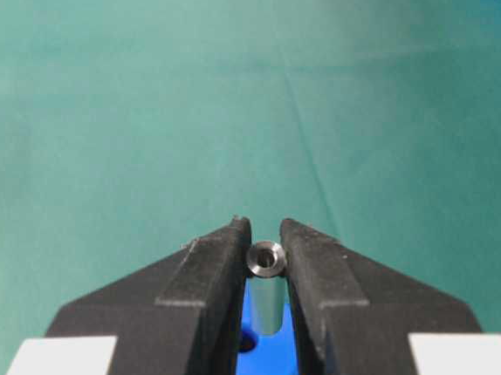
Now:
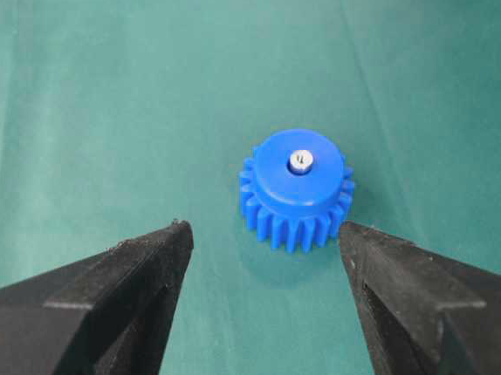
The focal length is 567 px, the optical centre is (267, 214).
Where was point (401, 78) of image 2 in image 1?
[367, 191]
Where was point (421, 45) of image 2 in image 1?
[387, 149]
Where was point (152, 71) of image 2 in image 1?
[66, 192]
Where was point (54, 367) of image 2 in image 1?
on the gripper
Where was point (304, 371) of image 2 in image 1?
out of view
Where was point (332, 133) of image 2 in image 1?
hidden
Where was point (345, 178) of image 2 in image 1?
hidden
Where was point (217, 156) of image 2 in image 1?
hidden
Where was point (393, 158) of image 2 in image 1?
hidden
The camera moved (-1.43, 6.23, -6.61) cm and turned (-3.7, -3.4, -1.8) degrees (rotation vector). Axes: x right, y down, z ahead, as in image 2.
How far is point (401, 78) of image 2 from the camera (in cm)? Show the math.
Match in image 1: (367, 191)
Lens distortion: small
With the camera's turn undone = (367, 191) rotated by (3.7, 3.4, 1.8) degrees = (404, 157)
Disparity in y = 157 - 78 = 79 px
Pixels from centre = 157 - 214 = -57 px
Depth = (focal length * move down - pixels from centre * move ahead) / disparity = (567 * 6.23 - (-57) * (-6.61)) / 79 = (3532.41 - 376.77) / 79 = 3155.64 / 79 = 39.9 cm
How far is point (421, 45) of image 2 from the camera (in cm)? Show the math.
Match in image 1: (387, 149)
Lens distortion: small
With the camera's turn undone = (387, 149) rotated by (3.7, 3.4, 1.8) degrees = (427, 115)
Disparity in y = 115 - 45 = 70 px
Pixels from centre = 115 - 214 = -99 px
Depth = (focal length * move down - pixels from centre * move ahead) / disparity = (567 * 6.23 - (-99) * (-6.61)) / 70 = (3532.41 - 654.39) / 70 = 2878.02 / 70 = 41.1 cm
